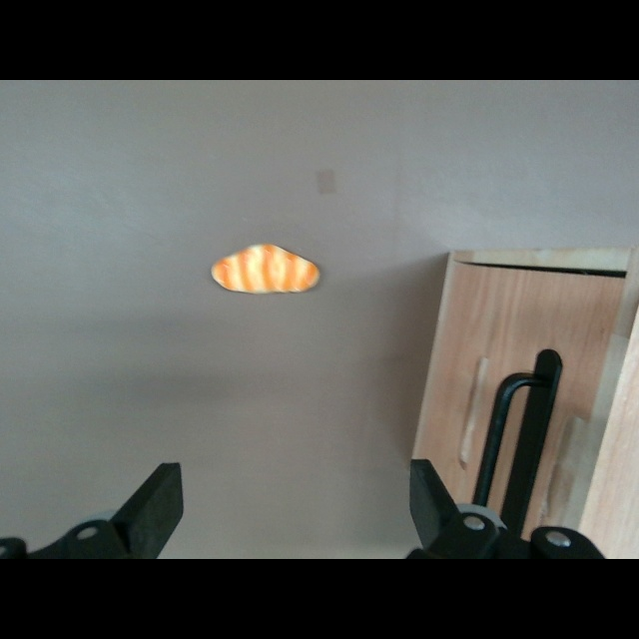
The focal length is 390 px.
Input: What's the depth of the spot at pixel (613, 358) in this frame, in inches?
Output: 8.8 inches
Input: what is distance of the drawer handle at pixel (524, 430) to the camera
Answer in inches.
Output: 12.0 inches
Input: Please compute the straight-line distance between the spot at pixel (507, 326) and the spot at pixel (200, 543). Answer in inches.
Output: 21.8 inches
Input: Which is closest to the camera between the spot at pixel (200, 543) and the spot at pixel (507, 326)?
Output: The spot at pixel (507, 326)
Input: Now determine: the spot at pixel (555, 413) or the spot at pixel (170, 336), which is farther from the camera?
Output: The spot at pixel (170, 336)
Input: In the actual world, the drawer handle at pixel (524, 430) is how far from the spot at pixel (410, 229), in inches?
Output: 12.0 inches
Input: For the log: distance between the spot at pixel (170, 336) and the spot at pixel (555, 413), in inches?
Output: 18.3 inches
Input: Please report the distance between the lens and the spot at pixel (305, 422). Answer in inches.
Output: 22.3 inches
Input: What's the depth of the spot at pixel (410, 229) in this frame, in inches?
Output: 20.5 inches
